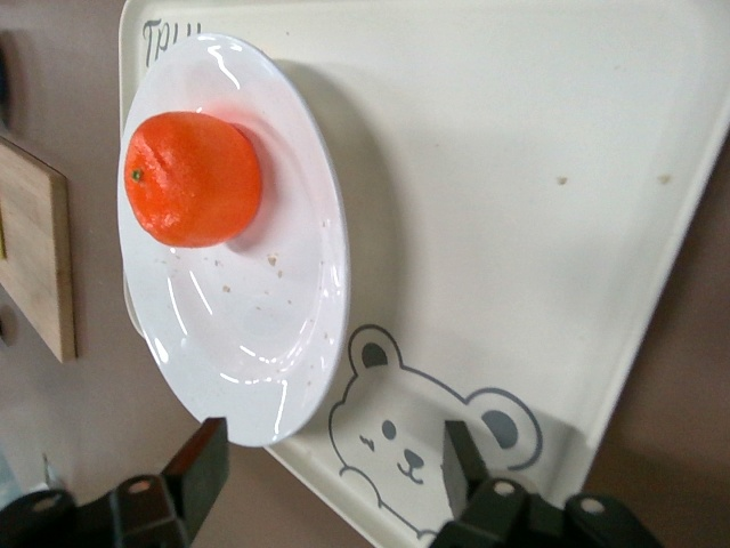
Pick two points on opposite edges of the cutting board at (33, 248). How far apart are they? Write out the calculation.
Real size ≈ 24.6 cm
Opposite edges: (29, 154), (38, 334)
Apparent size = √((38 - 29)² + (334 - 154)²) = 180 px
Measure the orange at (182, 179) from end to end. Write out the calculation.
Real size ≈ 6.7 cm
Opposite edges: (124, 179), (260, 179)
Apparent size = 260 - 124 = 136 px
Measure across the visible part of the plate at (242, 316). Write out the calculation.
Real size ≈ 21.4 cm
Opposite edges: (204, 35), (263, 444)
Apparent size = √((263 - 204)² + (444 - 35)²) = 413 px
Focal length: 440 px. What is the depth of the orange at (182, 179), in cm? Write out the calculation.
Depth = focal length × real size / apparent size = 440 × 6.7 / 136 = 21.7 cm
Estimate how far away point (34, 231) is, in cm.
54.6
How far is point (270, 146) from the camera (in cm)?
22.7
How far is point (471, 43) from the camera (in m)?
0.163
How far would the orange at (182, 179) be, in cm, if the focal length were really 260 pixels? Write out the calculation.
Depth = focal length × real size / apparent size = 260 × 6.7 / 136 = 12.8 cm
